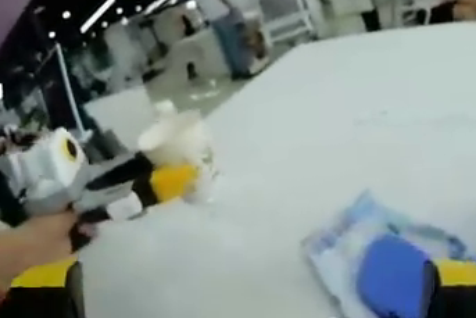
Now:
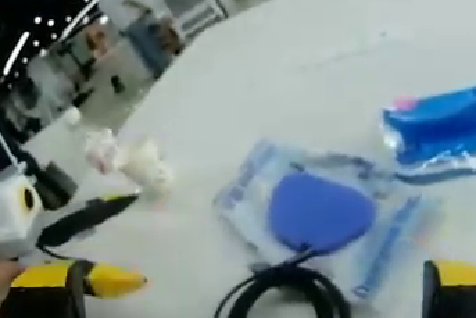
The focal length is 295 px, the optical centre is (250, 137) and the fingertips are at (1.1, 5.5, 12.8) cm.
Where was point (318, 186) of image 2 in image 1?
[412, 256]
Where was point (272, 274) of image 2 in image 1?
out of view
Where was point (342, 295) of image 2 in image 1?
out of view
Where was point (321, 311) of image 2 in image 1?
out of view
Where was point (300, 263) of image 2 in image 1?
out of view
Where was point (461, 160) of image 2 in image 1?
out of view
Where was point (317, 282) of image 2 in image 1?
out of view
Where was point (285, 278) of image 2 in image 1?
out of view
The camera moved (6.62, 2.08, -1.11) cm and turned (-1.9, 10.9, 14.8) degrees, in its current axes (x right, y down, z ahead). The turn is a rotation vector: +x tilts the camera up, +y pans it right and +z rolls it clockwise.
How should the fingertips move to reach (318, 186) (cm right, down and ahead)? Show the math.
Same point in image 1: (412, 256)
Lens distortion: too large to triangulate
Depth by eye ≈ 27.5 cm
Right of the camera ≈ 6.5 cm
Down from the camera ≈ 4.7 cm
Offset = (right, down, depth) - fingertips = (6.5, 4.7, 27.5) - (1.1, 5.5, 12.8) = (5.4, -0.8, 14.7) cm
If I closed now, would that point be between the fingertips? no
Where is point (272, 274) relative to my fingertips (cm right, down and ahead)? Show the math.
Same point in image 1: out of view, so can't triangulate
Depth by eye ≈ 21.2 cm
Right of the camera ≈ 1.8 cm
Down from the camera ≈ 10.6 cm
Offset = (right, down, depth) - fingertips = (1.8, 10.6, 21.2) - (1.1, 5.5, 12.8) = (0.7, 5.1, 8.4) cm
If I closed now, would that point be between the fingertips? no
